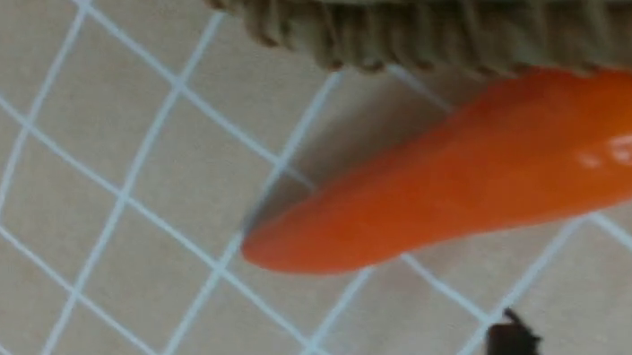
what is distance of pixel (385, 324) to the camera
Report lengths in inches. 9.7 in
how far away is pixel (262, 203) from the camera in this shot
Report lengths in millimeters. 255 mm
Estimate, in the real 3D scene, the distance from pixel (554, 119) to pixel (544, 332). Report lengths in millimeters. 82 mm
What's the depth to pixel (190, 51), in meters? 0.251 m
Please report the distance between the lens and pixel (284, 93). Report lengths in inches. 9.4 in
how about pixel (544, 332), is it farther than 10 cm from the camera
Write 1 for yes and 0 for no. 1
